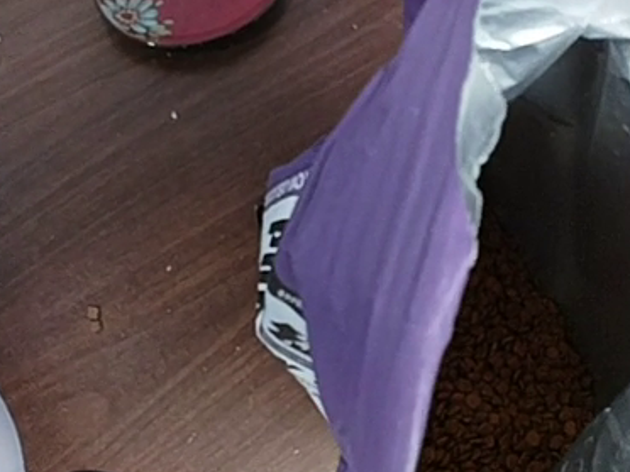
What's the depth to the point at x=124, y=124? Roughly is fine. 40 centimeters
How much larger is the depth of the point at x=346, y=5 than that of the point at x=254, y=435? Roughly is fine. 9 centimeters
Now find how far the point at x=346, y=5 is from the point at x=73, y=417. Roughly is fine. 37 centimeters
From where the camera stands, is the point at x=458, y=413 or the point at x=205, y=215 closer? the point at x=458, y=413
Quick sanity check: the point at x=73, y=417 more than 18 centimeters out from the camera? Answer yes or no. yes
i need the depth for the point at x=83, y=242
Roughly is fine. 38 centimeters
